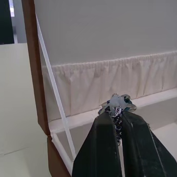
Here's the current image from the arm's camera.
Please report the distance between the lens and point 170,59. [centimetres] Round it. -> Approximately 27 centimetres
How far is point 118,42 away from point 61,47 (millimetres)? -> Approximately 70 millimetres
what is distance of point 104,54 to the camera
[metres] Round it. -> Approximately 0.22 metres
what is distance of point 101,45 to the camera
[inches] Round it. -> Approximately 9 inches
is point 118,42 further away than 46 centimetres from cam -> No
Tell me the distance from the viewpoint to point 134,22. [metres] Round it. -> Approximately 0.23 metres
